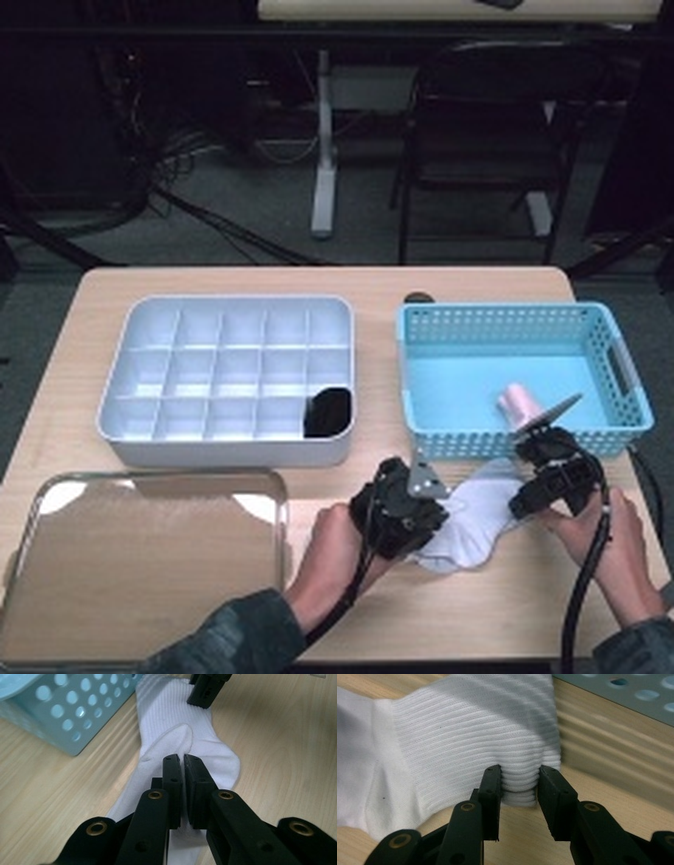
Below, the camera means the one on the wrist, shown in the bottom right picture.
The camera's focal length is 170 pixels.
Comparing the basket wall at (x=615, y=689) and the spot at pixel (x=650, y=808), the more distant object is the spot at pixel (x=650, y=808).
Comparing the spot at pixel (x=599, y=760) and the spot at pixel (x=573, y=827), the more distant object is the spot at pixel (x=599, y=760).
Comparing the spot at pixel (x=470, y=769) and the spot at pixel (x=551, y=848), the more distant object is the spot at pixel (x=551, y=848).
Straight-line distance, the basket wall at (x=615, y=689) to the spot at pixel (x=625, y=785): fifty-nine millimetres.
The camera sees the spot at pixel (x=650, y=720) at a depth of one hundred four millimetres.
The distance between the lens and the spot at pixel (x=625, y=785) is one hundred nine millimetres.
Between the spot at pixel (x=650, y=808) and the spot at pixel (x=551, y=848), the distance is sixty-eight millimetres.
